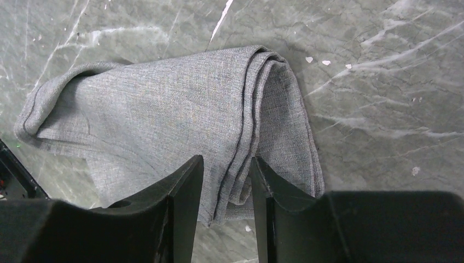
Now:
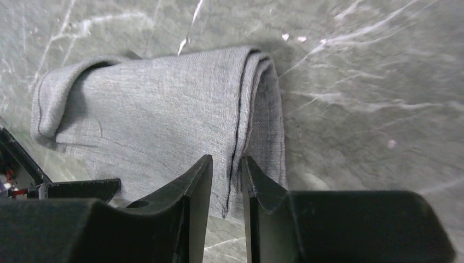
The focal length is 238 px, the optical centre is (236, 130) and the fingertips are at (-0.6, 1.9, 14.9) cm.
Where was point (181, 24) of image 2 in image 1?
[198, 41]
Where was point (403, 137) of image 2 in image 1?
[428, 164]
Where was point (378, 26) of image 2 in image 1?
[406, 55]
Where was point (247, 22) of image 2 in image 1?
[269, 43]
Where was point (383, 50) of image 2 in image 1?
[409, 78]
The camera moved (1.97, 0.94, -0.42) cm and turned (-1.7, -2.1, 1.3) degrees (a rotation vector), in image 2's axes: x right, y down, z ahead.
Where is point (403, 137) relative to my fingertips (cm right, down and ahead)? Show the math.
In image 1: (428, 164)
Lens distortion: small
Without the rotation = (428, 164) rotated by (1.7, 2.1, -1.3) degrees = (443, 153)
Shift in x = 443 - 403 = 40 px
Pixels from centre = 443 - 236 = 207 px
Depth = (focal length · move right - pixels from centre · move ahead) / shift = (238 · 1.97 - 207 · (-0.42)) / 40 = (468.86 - (-86.94)) / 40 = 555.8 / 40 = 13.9 cm
Right of the camera = (x - centre x) · depth / focal length = (403 - 236) · 13.9 / 238 = 9.8 cm
Down from the camera = (y - centre y) · depth / focal length = (137 - 130) · 13.9 / 238 = 0.4 cm
Offset = (right, down, depth) - fingertips = (9.8, 0.4, 13.9) - (-0.6, 1.9, 14.9) = (10.4, -1.5, -1.0) cm
Would closing now pinch that exact spot? no
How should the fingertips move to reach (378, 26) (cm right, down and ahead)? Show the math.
In image 1: (406, 55)
Lens distortion: small
Without the rotation = (406, 55) rotated by (1.7, 2.1, -1.3) degrees = (419, 41)
Shift in x = 419 - 378 = 41 px
Pixels from centre = 419 - 236 = 183 px
Depth = (focal length · move right - pixels from centre · move ahead) / shift = (238 · 1.97 - 183 · (-0.42)) / 41 = (468.86 - (-76.86)) / 41 = 545.72 / 41 = 13.3 cm
Right of the camera ≈ 8.1 cm
Down from the camera ≈ -5.9 cm
Offset = (right, down, depth) - fingertips = (8.1, -5.9, 13.3) - (-0.6, 1.9, 14.9) = (8.7, -7.8, -1.6) cm
Would closing now pinch that exact spot? no
